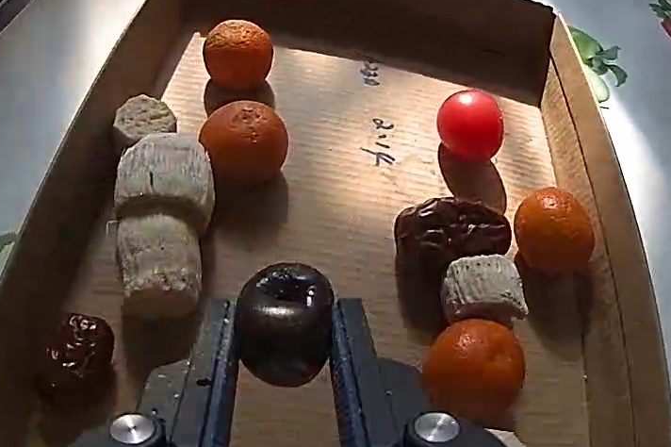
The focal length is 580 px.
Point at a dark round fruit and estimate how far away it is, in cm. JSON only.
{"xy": [284, 313], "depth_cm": 11.2}
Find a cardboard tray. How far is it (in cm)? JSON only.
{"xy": [372, 41], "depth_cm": 29.5}
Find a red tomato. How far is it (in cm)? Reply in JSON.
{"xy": [472, 126], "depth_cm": 23.2}
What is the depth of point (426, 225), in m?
0.19
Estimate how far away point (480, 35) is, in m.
0.30
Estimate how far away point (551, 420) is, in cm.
17.6
